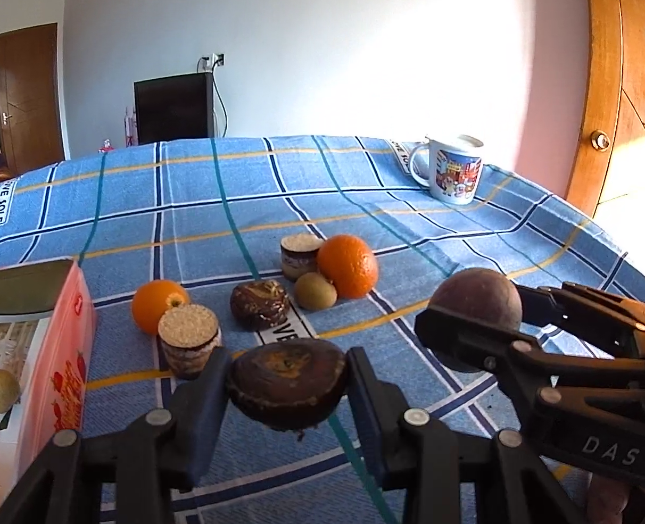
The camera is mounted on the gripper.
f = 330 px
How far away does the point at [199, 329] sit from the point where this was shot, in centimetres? Depth: 15.7 centimetres.
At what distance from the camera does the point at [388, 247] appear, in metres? It's 0.311 metres away.
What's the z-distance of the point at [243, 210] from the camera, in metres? Roughly 0.358 metres from the viewpoint.
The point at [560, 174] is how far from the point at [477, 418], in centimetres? roughly 112.0 centimetres
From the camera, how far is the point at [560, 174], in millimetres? Roughly 886 millimetres from the viewpoint.
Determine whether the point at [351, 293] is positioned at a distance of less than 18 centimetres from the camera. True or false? false
